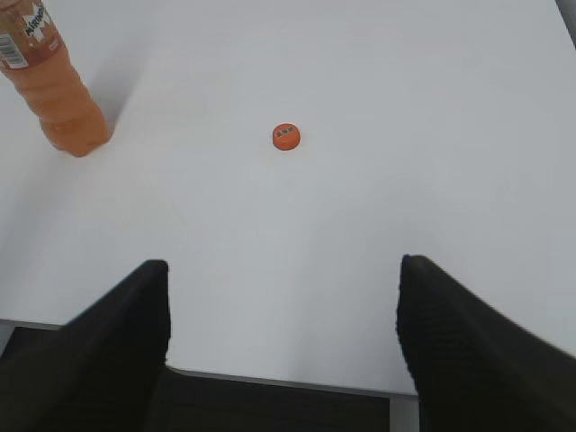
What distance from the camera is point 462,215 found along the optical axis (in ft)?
1.31

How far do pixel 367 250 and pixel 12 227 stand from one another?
1.097 ft

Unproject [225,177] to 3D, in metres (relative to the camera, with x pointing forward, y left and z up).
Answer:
(0.443, 0.065, 0.022)

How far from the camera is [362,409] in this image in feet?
1.16

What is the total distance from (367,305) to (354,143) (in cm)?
17.6

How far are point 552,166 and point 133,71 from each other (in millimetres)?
481

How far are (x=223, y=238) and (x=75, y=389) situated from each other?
1.089 feet

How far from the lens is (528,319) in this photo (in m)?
0.34

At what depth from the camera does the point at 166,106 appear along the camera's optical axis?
1.681ft

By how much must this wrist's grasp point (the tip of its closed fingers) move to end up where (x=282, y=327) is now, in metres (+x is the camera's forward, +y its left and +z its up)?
(0.229, 0.005, -0.076)

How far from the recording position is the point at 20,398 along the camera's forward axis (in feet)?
0.21

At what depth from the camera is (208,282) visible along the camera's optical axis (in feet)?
1.24

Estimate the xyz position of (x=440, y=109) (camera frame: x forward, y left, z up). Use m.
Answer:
(0.478, -0.162, 0.097)

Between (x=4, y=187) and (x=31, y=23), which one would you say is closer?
(x=31, y=23)

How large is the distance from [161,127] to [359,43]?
26.4cm

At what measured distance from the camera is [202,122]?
1.614ft

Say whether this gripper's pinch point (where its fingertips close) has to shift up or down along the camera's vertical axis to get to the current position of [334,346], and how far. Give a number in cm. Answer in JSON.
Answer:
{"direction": "down", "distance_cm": 8.7}

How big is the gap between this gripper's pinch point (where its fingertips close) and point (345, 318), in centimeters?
24.4

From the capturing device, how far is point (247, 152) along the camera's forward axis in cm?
46.1

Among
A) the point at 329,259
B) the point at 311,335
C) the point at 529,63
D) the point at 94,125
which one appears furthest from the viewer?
the point at 529,63

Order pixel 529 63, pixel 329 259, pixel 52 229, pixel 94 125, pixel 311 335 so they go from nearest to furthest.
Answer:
pixel 311 335 < pixel 329 259 < pixel 52 229 < pixel 94 125 < pixel 529 63

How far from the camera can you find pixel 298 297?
36.4 cm

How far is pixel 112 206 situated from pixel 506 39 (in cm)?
48.9

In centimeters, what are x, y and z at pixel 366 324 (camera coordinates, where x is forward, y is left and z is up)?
(34.7, -6.0, -9.8)

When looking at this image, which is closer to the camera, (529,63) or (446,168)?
(446,168)

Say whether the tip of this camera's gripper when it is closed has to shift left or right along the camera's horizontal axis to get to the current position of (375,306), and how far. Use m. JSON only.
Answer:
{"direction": "right", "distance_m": 0.070}
